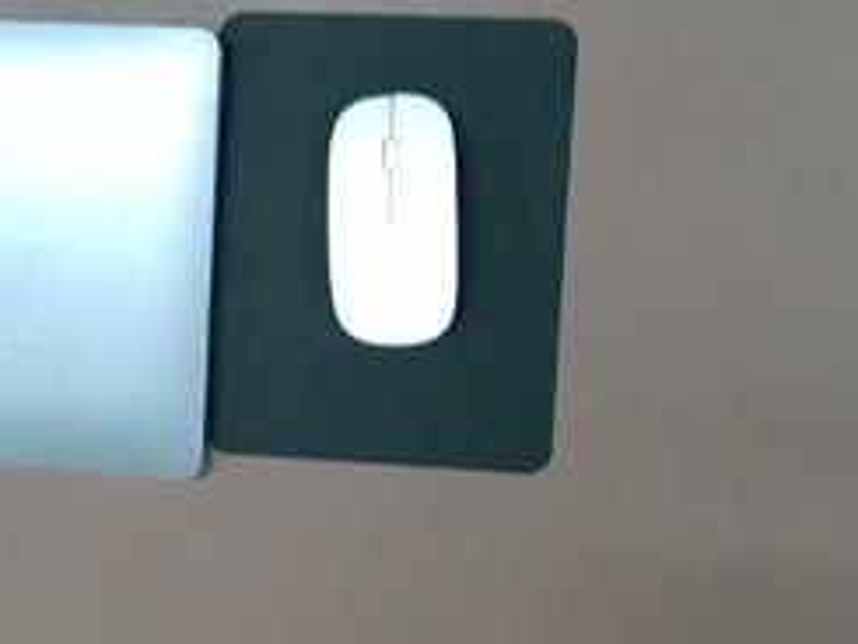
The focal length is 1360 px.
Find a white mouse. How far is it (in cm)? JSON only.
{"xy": [390, 162], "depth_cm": 61.2}
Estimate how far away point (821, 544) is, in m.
0.623
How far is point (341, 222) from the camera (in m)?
0.619
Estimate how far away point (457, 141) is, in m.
0.621
